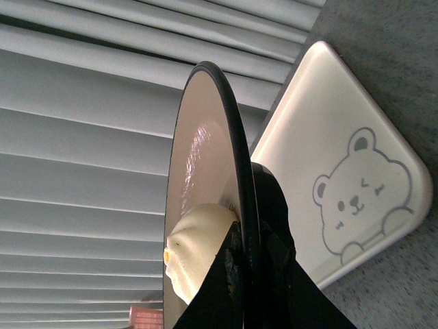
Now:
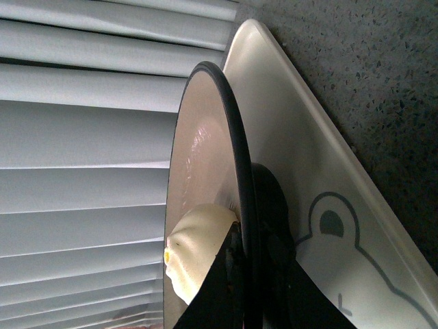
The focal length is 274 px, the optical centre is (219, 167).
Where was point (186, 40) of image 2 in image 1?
[271, 52]
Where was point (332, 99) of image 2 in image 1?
[367, 80]
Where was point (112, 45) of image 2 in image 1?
[223, 50]
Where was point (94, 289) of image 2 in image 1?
[138, 260]
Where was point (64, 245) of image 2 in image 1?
[134, 206]
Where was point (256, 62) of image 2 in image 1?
[320, 66]
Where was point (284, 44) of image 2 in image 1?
[340, 55]
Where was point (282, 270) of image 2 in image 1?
on the gripper
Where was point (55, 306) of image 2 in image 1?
[102, 271]
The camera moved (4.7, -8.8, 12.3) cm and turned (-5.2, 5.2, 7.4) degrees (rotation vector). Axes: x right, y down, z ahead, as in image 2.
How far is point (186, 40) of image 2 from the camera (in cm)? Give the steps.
Same point in image 1: (271, 52)
Lens distortion: small
With the camera's turn undone = (271, 52) rotated by (5.2, -5.2, -7.4) degrees = (230, 19)
Disparity in x = 230 − 186 = 44 px
Pixels from centre = 230 − 219 = 11 px
Depth = (focal length × move right − pixels from centre × move ahead) / disparity = (274 × 4.7 − 11 × 12.3) / 44 = (1287.8 − 135.3) / 44 = 1152.5 / 44 = 26.2 cm
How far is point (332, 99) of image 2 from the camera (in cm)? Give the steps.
Same point in image 1: (367, 80)
Lens distortion: small
With the camera's turn undone = (367, 80) rotated by (5.2, -5.2, -7.4) degrees = (327, 39)
Disparity in y = 39 − 99 = -60 px
Pixels from centre = 39 − 167 = -128 px
Depth = (focal length × move down − pixels from centre × move ahead) / disparity = (274 × (-8.8) − (-128) × 12.3) / (-60) = (-2411.2 − (-1574.4)) / (-60) = -836.8 / (-60) = 13.9 cm
